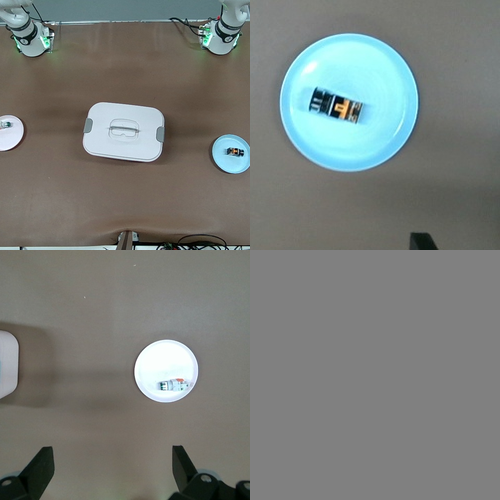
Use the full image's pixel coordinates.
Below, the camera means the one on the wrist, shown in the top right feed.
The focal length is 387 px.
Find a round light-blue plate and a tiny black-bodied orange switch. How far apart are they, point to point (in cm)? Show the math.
Round light-blue plate: pixel (388, 126), depth ≈ 53.2 cm
Tiny black-bodied orange switch: pixel (335, 107), depth ≈ 50.0 cm
Difference in the image plane ≈ 8.0 cm
Depth difference = 53.2 - 50.0 = 3.2 cm
Total distance = √(difference in the image plane² + depth difference²) = √(8.0² + 3.2²) = 8.6 cm
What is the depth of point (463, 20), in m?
0.52
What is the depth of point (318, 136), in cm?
53.9
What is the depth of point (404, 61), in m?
0.53
